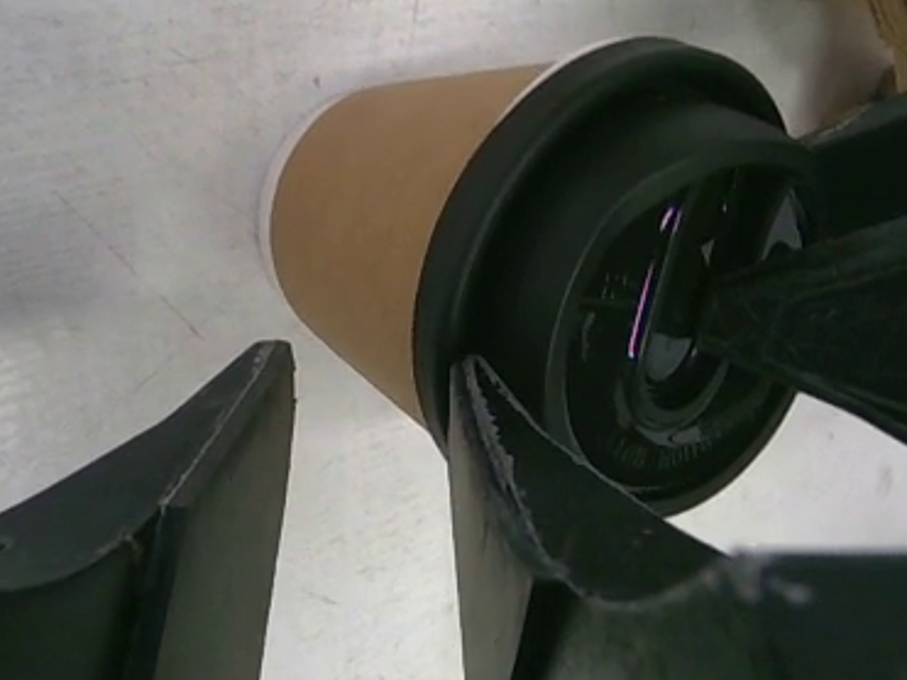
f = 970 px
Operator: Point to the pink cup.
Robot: I'd need a view that shows the pink cup, and this one doesn't.
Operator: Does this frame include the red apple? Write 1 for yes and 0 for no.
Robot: 0
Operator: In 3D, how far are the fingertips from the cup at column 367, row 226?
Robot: 36 millimeters
